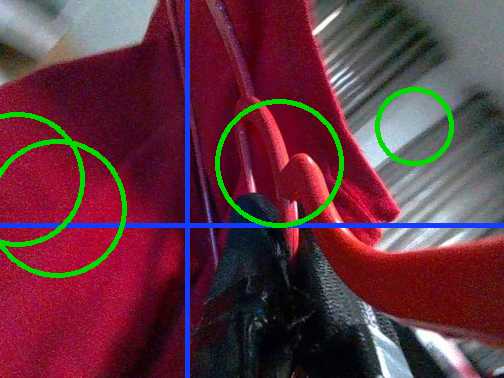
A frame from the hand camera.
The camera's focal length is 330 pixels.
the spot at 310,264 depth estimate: 6 centimeters
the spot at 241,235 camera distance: 7 centimeters
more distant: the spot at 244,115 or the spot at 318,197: the spot at 244,115
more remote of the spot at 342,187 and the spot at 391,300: the spot at 342,187
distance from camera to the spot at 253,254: 7 centimeters
